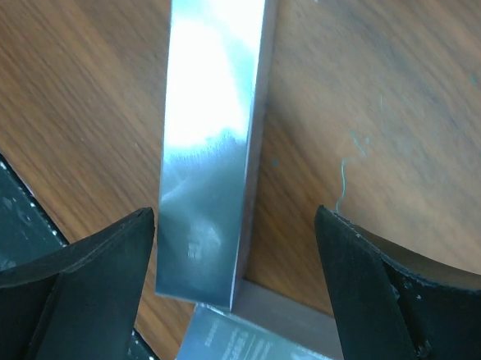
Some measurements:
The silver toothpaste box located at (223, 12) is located 3.3 inches from the end effector's fingertips.
